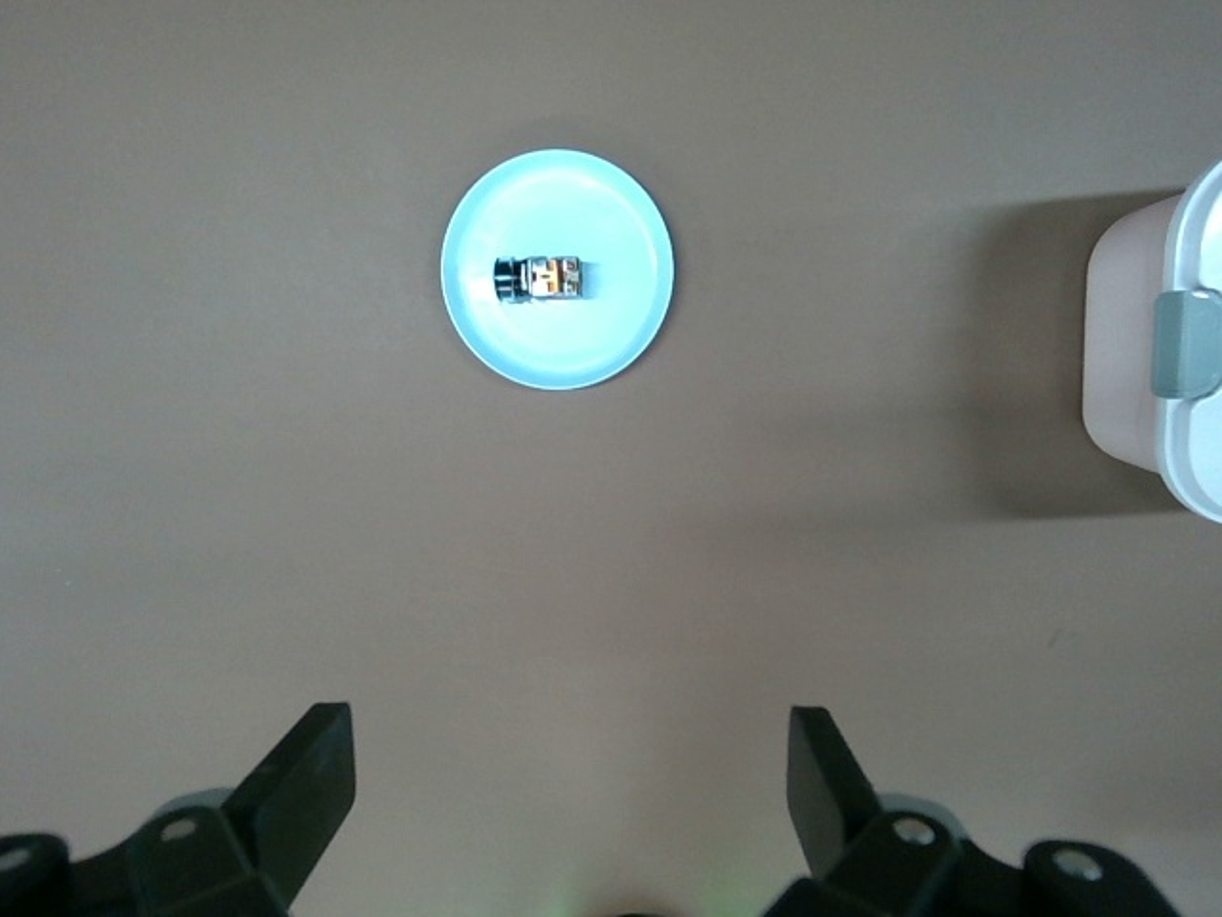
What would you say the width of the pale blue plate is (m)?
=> About 0.186m
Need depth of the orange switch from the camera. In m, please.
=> About 0.582m
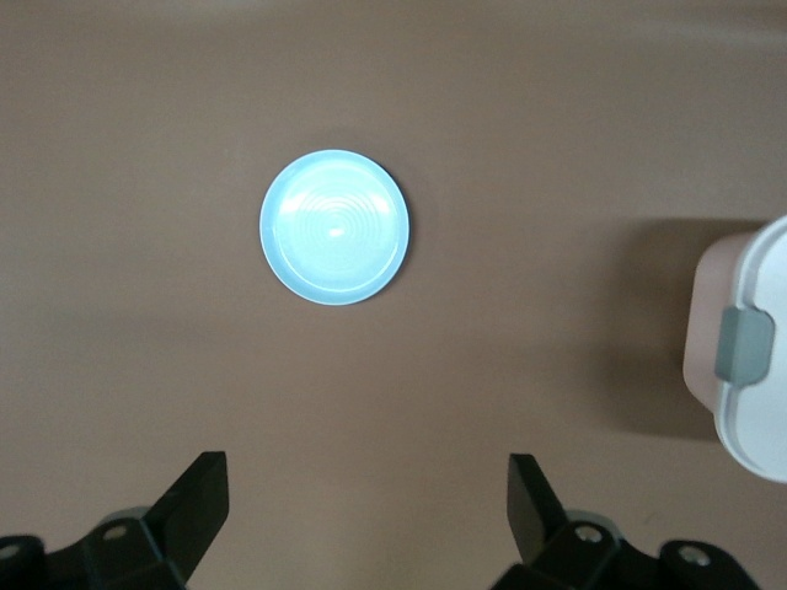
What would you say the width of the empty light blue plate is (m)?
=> About 0.186m
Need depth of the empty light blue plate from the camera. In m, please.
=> About 0.584m
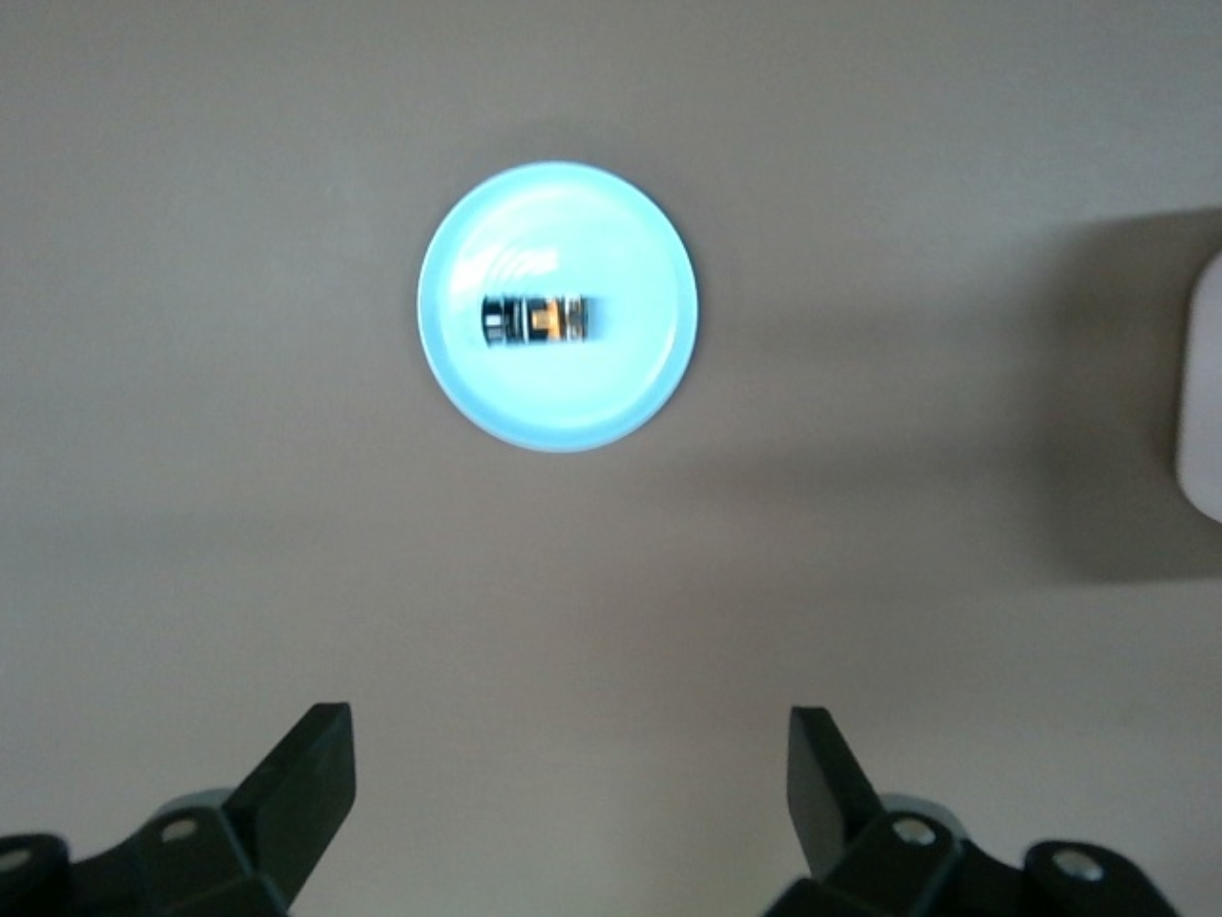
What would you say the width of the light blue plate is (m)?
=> About 0.186m
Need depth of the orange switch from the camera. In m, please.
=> About 0.477m
